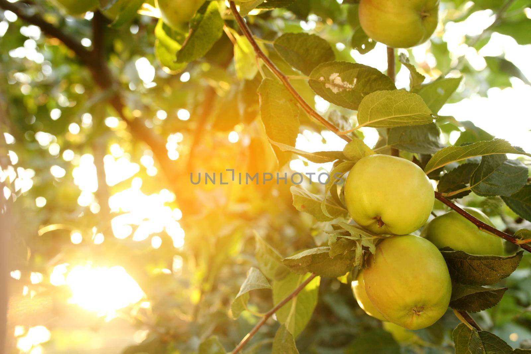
The green leaf seen at (278, 115) and the dark green leaf seen at (480, 267): which one is nearer to the camera?
Options: the dark green leaf | the green leaf
the dark green leaf
Give an estimate of the distance between the green apple seen at (408, 281) and the point at (391, 263). Roughly is fine.
17 mm
Quick one: depth of the cluster of apples seen at (407, 254)?
Options: 351 mm | 614 mm
351 mm
